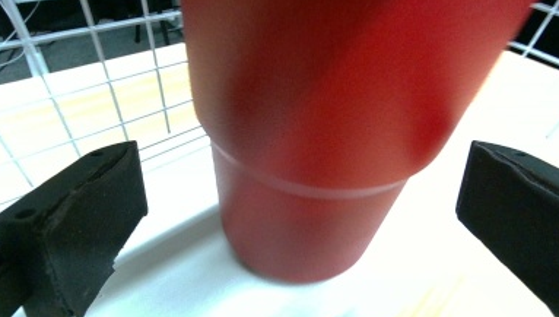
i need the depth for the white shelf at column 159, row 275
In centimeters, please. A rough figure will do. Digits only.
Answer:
14
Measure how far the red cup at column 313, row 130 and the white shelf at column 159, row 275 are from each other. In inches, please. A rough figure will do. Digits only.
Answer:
4
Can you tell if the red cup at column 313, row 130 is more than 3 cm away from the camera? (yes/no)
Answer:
Yes.
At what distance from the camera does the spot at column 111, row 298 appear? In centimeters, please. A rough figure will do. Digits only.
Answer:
13
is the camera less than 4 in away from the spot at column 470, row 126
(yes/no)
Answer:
No.
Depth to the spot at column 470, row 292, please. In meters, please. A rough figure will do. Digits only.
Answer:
0.15
